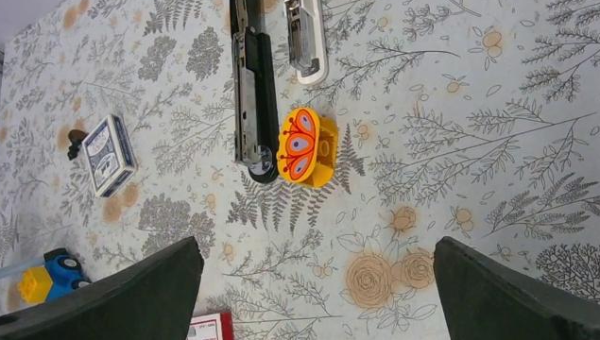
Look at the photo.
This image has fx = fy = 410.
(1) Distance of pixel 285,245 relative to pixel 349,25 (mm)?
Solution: 206 millimeters
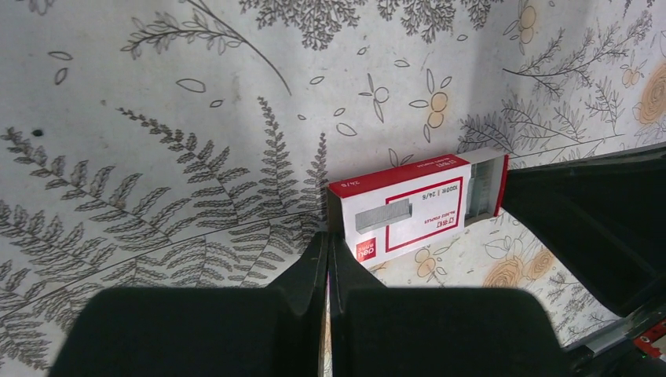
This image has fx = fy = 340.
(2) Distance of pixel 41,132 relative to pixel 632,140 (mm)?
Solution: 332 millimeters
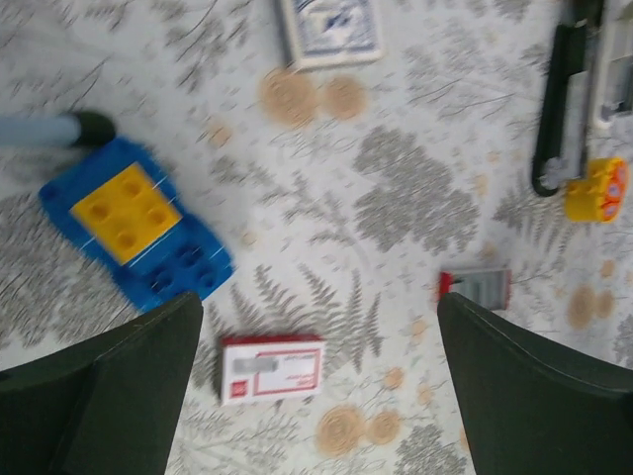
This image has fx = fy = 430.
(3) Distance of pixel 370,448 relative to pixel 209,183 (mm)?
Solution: 233 millimeters
